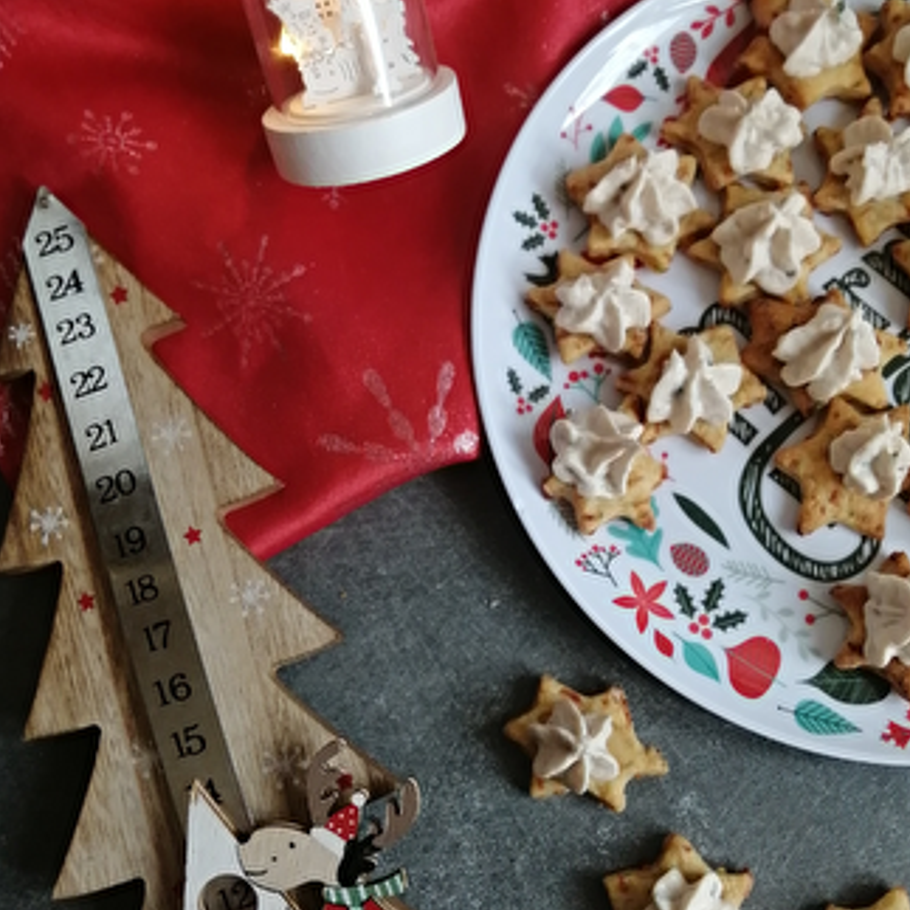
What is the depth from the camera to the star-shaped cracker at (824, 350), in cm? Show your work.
Edges: (743, 349), (905, 349)
True size parallel to the image plane ≈ 5.1 cm
Apparent size = 905 - 743 = 162 px
Focal length ≈ 1100 px
Distance = focal length × true size / apparent size = 1100 × 5.1 / 162 = 34.6 cm
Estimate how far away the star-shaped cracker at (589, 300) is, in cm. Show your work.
Edges: (527, 303), (668, 303)
True size parallel to the image plane ≈ 4.4 cm
Apparent size = 668 - 527 = 141 px
Distance = focal length × true size / apparent size = 1100 × 4.4 / 141 = 34.3 cm
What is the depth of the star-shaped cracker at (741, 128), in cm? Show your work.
Edges: (660, 134), (803, 134)
True size parallel to the image plane ≈ 4.5 cm
Apparent size = 803 - 660 = 143 px
Distance = focal length × true size / apparent size = 1100 × 4.5 / 143 = 34.6 cm
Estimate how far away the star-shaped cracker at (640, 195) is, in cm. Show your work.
Edges: (569, 198), (696, 198)
True size parallel to the image plane ≈ 4.0 cm
Apparent size = 696 - 569 = 127 px
Distance = focal length × true size / apparent size = 1100 × 4.0 / 127 = 34.6 cm
